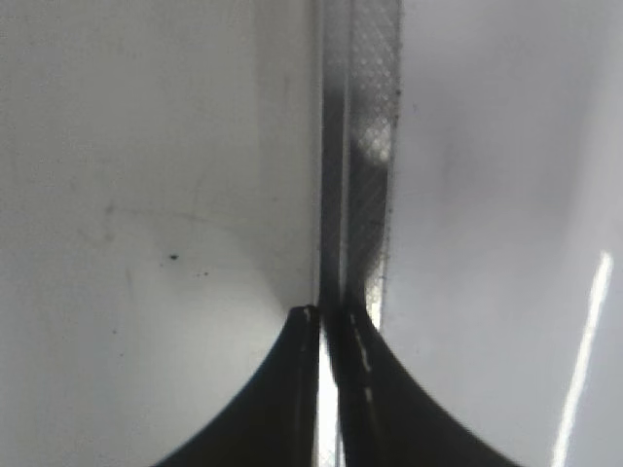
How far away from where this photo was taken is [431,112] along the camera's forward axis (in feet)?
0.32

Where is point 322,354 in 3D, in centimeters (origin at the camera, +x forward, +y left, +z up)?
(11.7, -0.3, -3.3)

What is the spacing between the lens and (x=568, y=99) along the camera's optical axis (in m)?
0.10

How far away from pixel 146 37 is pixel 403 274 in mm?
73

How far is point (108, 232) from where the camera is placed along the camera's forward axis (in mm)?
105

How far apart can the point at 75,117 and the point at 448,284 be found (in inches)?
3.47

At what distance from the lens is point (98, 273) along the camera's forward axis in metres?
0.11

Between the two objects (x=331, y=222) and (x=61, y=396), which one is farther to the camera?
(x=61, y=396)

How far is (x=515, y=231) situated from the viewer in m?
0.11

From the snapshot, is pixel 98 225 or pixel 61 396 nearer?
pixel 98 225

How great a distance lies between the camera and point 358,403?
0.257 feet

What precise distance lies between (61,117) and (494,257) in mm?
97

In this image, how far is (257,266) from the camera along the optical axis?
109mm

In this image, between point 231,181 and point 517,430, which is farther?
point 517,430

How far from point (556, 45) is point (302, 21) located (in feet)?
0.16

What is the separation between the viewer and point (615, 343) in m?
0.12

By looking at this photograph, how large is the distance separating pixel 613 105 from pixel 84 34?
0.11 metres

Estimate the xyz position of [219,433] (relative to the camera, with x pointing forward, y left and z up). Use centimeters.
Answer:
(6.9, 1.3, -3.1)

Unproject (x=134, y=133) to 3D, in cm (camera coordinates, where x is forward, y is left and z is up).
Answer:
(9.8, 3.6, 1.7)

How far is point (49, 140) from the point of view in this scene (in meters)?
0.10
